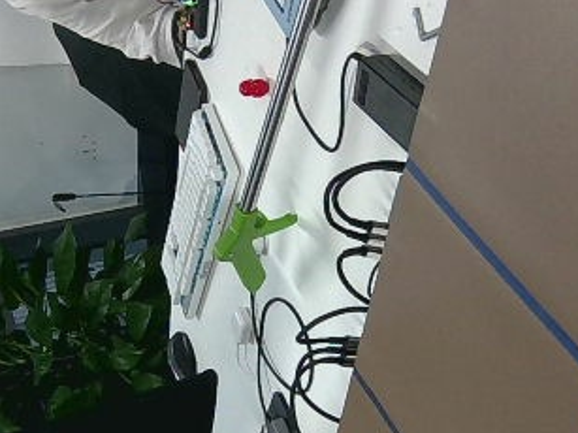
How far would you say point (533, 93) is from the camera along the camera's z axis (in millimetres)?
534

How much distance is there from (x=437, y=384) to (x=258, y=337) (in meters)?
0.58

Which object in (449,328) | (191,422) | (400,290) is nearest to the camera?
(449,328)

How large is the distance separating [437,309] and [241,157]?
21.76 inches

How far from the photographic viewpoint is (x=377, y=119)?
2.606 feet

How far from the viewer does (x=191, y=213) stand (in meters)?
1.36

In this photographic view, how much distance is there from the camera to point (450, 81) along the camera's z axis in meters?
0.60

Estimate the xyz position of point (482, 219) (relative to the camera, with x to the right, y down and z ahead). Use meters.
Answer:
(0.131, 0.002, 0.602)

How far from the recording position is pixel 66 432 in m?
0.95

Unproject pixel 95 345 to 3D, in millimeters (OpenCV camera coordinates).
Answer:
(-661, 440, 2943)

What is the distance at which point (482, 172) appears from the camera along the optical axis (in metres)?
0.59

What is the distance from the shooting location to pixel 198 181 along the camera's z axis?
51.00 inches

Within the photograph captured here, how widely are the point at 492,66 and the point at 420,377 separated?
275mm

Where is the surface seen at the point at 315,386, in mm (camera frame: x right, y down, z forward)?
(32, 209, 1069)

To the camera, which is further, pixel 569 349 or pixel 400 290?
pixel 400 290

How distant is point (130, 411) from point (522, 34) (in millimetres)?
642

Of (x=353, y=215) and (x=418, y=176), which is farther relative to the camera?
(x=353, y=215)

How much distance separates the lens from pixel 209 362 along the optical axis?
150.7cm

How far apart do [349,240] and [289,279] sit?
0.19 meters

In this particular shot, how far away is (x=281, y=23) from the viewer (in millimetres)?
937

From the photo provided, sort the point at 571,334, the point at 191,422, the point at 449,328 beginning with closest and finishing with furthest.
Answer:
the point at 571,334 < the point at 449,328 < the point at 191,422

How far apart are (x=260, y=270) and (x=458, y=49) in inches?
21.05

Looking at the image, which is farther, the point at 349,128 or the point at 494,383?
the point at 349,128
